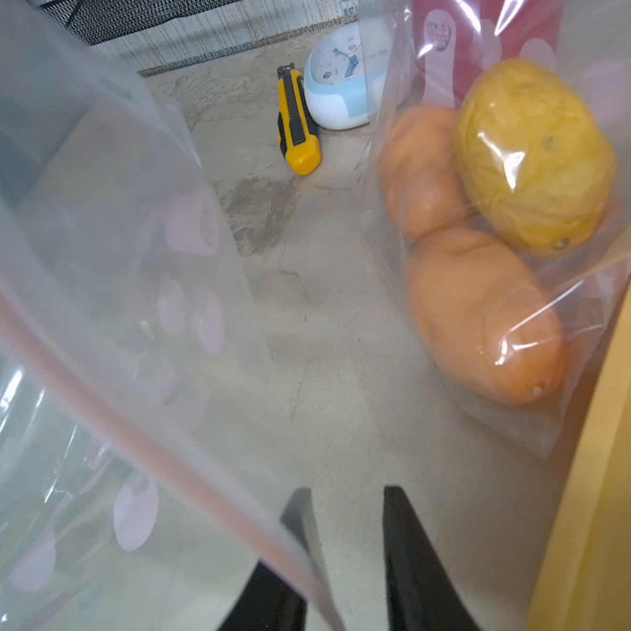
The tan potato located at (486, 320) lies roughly 87 mm from the fingertips.
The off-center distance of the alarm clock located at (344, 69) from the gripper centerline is 6 mm to the left.
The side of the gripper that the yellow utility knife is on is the left.
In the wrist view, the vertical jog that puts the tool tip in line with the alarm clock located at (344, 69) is 125 mm up.
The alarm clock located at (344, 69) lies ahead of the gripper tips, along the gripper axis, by 320 mm.
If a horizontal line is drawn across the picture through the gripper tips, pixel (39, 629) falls below it.
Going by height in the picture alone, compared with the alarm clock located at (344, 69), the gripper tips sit lower.
